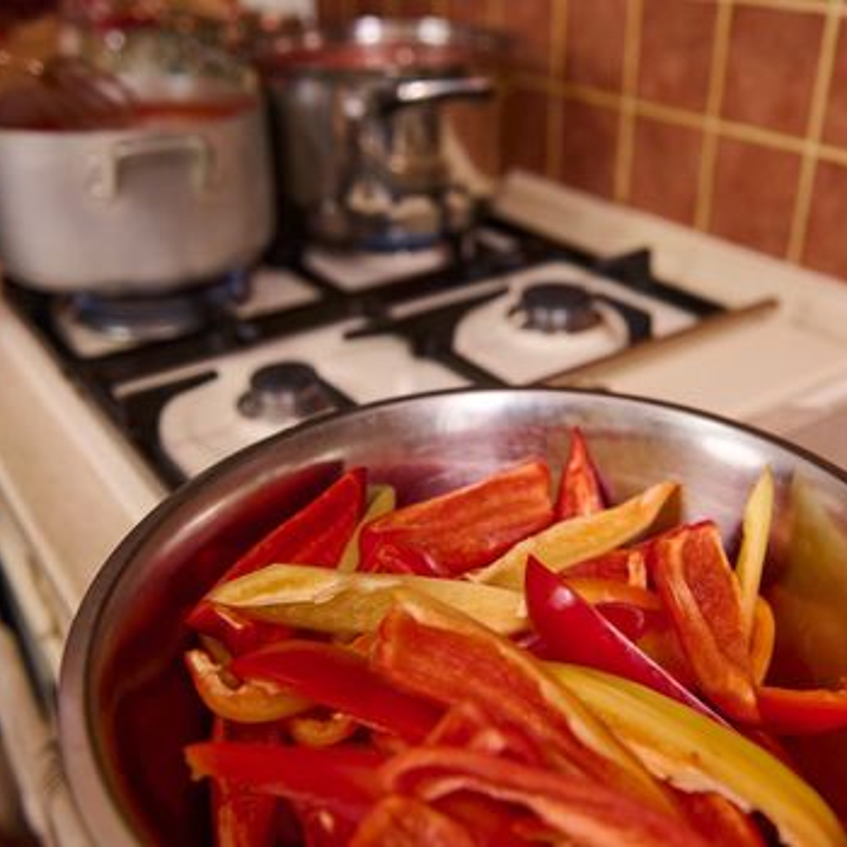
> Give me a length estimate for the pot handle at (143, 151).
0.3 ft.
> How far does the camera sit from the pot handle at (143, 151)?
Estimated at 4.0 ft.
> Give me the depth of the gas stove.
That's 4.1 ft.
